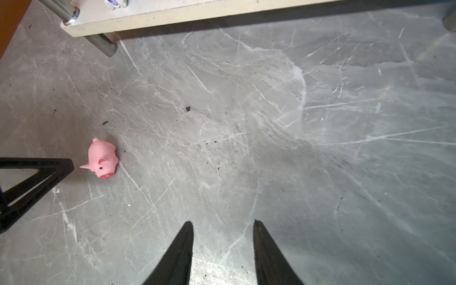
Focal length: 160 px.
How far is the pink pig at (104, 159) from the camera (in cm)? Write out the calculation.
Real size ~ 3.8 cm
Edge pixels: (88, 152), (115, 165)
Size in the image = sqrt((115 - 88)**2 + (165 - 152)**2) = 30 px
Depth = focal length * real size / size in the image = 160 * 3.8 / 30 = 20.3 cm
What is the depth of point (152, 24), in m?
0.196
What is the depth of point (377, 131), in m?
0.148
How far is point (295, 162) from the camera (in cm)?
16.0
